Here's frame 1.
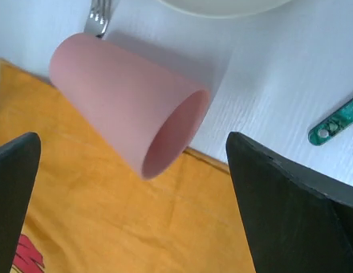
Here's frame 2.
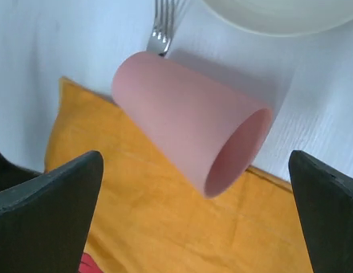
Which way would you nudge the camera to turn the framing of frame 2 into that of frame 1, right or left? Right.
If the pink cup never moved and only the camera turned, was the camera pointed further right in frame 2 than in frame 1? No.
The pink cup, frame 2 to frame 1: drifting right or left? Left.
